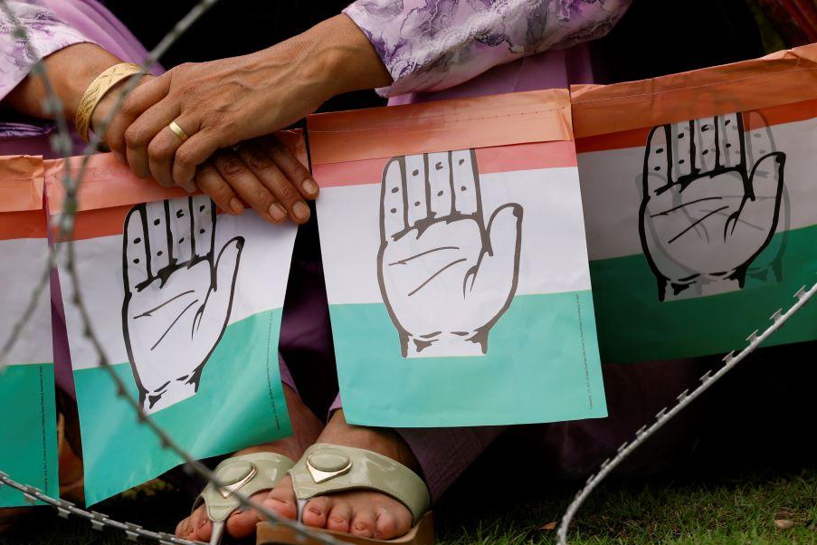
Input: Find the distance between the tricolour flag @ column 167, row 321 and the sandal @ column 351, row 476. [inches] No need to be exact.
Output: About 6in, straight-line.
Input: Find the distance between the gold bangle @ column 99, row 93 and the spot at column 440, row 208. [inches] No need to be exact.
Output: About 9in, straight-line.
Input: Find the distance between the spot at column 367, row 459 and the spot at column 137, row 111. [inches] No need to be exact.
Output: About 10in, straight-line.
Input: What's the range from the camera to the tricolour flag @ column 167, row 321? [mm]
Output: About 1092mm.
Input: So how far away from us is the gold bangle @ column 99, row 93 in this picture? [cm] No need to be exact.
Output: Approximately 109cm.
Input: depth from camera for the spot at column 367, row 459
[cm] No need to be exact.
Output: About 103cm from the camera.
